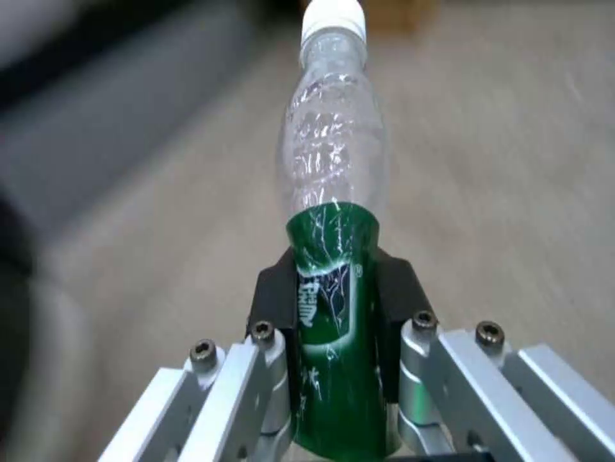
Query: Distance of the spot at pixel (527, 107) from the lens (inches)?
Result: About 26.1 inches from the camera.
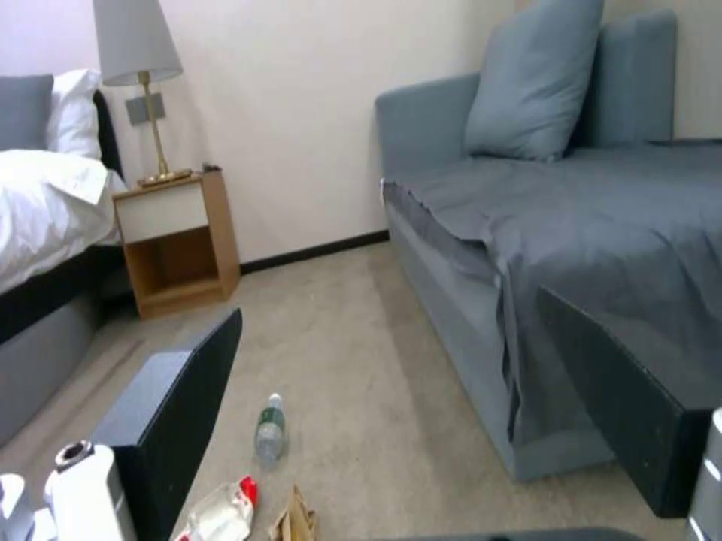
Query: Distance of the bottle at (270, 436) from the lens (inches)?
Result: About 29.6 inches from the camera.
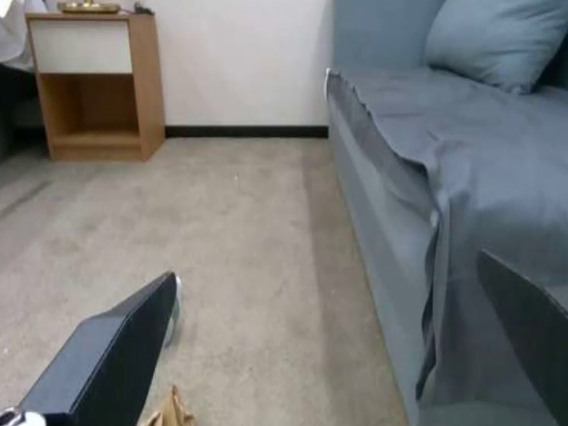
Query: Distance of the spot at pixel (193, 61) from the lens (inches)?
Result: About 72.5 inches from the camera.
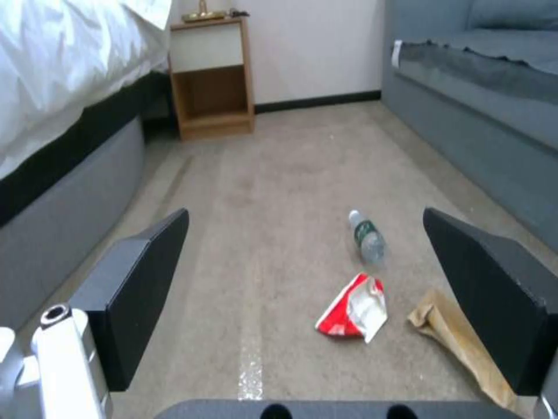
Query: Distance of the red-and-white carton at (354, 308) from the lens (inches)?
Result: About 21.9 inches from the camera.
